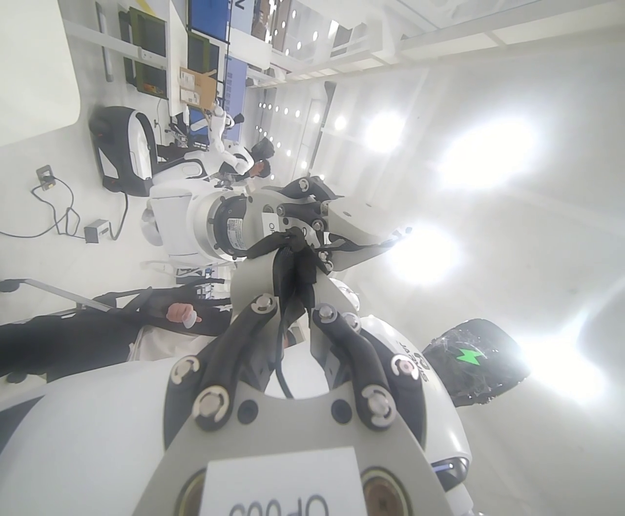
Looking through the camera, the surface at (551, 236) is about two hundred eighty-seven centimetres away.
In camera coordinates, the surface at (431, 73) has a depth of four hundred fourteen centimetres.
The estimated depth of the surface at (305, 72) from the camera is five hundred ninety-three centimetres.
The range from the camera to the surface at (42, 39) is thirty centimetres.
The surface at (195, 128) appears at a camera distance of three hundred seventy-two centimetres.
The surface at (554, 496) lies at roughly two hundred ninety centimetres from the camera.
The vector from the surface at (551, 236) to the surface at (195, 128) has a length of five hundred fifty-one centimetres.
